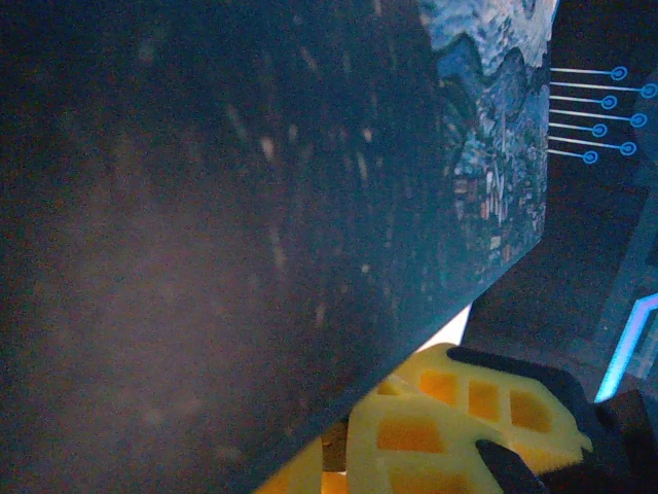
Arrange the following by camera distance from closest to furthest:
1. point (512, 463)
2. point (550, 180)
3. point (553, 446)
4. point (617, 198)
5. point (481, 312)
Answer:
point (512, 463), point (553, 446), point (617, 198), point (550, 180), point (481, 312)

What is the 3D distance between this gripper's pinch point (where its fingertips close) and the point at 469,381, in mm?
37

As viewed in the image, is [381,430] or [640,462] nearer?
[381,430]

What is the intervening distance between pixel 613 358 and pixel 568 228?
0.20 m

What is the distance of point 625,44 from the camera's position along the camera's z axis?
0.52 m

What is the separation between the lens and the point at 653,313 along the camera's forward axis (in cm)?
54.0

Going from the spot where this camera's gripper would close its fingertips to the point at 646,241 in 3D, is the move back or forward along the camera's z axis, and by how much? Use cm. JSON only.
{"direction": "forward", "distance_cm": 44.1}

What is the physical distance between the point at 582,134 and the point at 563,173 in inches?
2.25

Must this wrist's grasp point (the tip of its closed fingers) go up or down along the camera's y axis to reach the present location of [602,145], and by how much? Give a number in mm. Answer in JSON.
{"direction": "up", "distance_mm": 173}

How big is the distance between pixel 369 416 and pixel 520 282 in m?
0.64

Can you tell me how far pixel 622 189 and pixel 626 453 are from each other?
1.828 ft

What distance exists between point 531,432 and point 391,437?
4.8 cm

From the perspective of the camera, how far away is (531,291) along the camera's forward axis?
0.62 metres

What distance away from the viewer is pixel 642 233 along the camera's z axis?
535mm

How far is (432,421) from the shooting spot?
2.71 inches

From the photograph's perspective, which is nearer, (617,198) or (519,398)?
(519,398)

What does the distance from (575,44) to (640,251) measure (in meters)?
0.30

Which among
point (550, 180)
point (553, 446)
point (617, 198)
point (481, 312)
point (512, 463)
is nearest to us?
point (512, 463)

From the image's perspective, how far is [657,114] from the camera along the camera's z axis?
1.676 feet

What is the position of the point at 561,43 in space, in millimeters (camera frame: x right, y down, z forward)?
(329, -286, 558)

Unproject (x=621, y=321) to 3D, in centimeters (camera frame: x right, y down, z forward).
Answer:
(41.5, 10.6, 56.1)

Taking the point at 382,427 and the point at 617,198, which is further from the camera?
the point at 617,198

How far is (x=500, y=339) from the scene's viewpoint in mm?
658

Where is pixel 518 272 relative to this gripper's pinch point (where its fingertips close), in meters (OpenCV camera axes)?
(0.298, 0.006, 0.536)

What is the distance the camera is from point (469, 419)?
0.07 meters

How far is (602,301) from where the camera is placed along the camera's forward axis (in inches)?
22.46

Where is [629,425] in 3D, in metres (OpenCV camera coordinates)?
(0.083, 0.049, 0.109)
